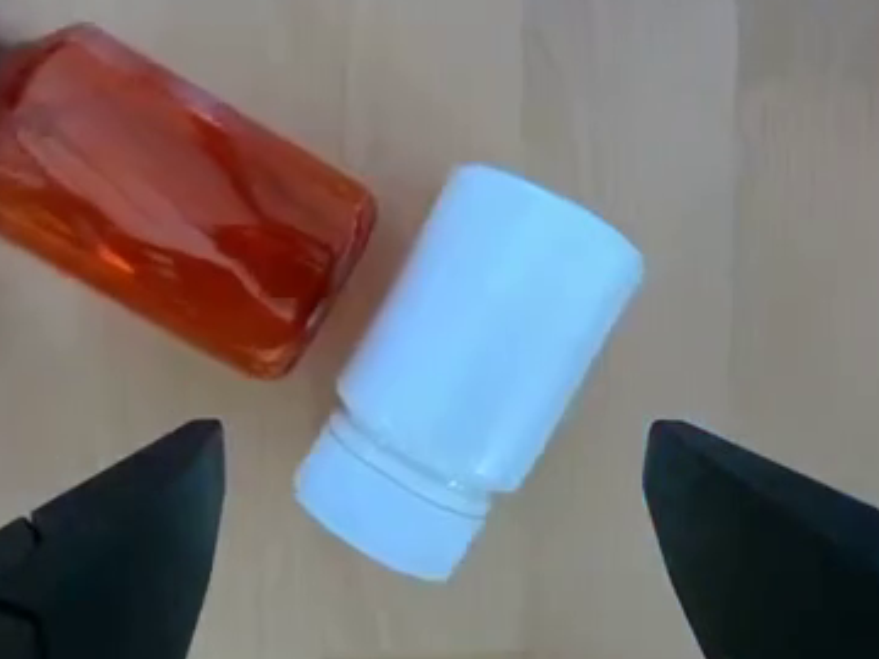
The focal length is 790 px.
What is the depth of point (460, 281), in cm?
14.4
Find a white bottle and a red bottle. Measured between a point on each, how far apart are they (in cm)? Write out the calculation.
White bottle: at (472, 367), depth ~ 14.2 cm
Red bottle: at (135, 191), depth ~ 14.4 cm
Gap in the image plane ~ 6.9 cm
Depth gap = 14.4 - 14.2 = 0.2 cm
Total distance = sqrt(gap in the image plane**2 + depth gap**2) = sqrt(6.9**2 + 0.2**2) = 6.9 cm
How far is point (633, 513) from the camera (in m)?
0.19
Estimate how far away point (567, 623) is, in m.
0.19
